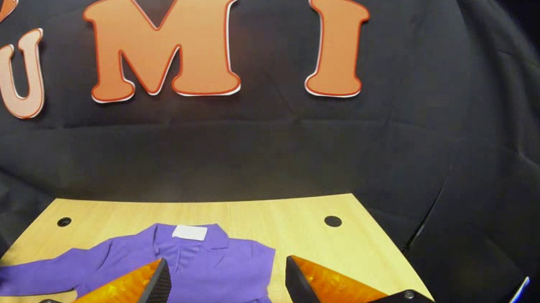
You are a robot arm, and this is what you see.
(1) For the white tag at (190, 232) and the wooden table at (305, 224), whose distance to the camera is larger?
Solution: I'd go with the wooden table.
